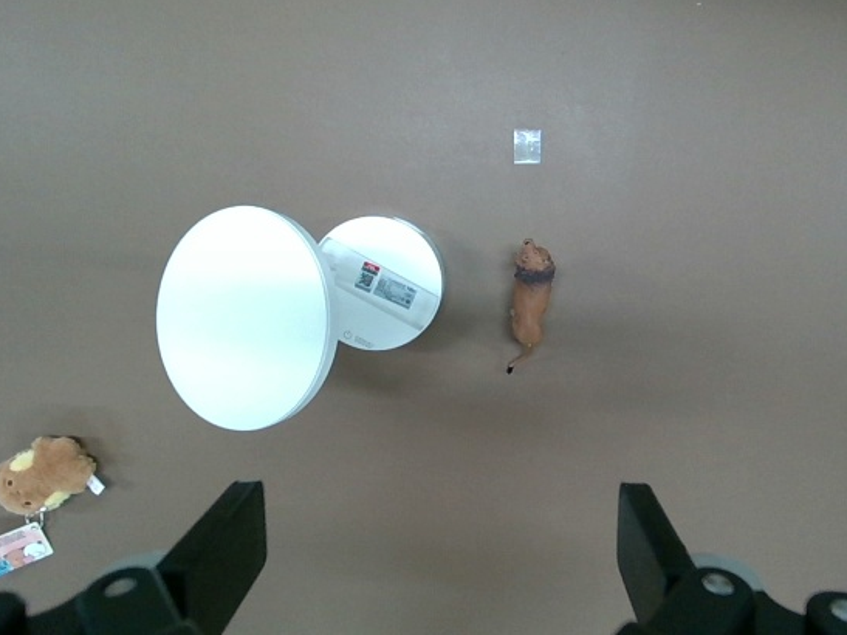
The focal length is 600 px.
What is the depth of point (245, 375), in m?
0.316
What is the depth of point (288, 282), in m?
0.307
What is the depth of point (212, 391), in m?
0.323
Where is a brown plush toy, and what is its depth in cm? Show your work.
Pixel: (34, 480)
Endpoints: (26, 451), (61, 502)
Apparent size = sqrt((61 - 26)^2 + (502 - 451)^2) = 62 px
Real size ≈ 5.7 cm
Depth = focal length * real size / apparent size = 600 * 5.7 / 62 = 55.2 cm
